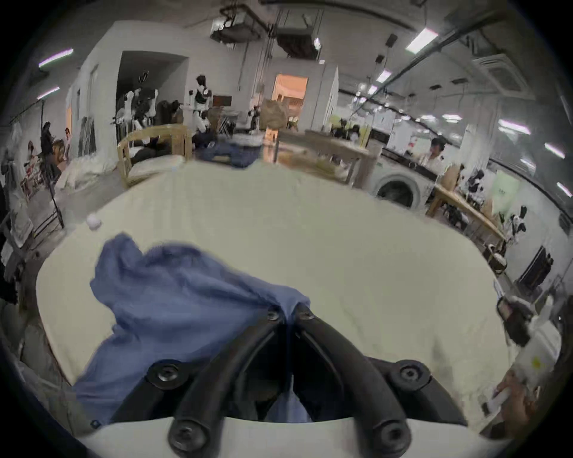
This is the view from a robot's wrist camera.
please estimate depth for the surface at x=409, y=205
Relative to the camera, the surface at x=409, y=205 sits at a depth of 1.23 m.
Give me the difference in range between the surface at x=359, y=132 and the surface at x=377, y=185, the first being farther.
The camera's distance to the surface at x=359, y=132 is greater than its distance to the surface at x=377, y=185 by 3.55 m.
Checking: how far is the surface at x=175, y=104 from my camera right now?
Along the camera's viewing axis, the surface at x=175, y=104 is 2.56 m out.
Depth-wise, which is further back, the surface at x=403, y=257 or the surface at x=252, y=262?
Between the surface at x=403, y=257 and the surface at x=252, y=262, the object deeper in the scene is the surface at x=403, y=257.
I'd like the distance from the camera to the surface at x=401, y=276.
The distance between the lens and the surface at x=401, y=276 is 0.38 m.
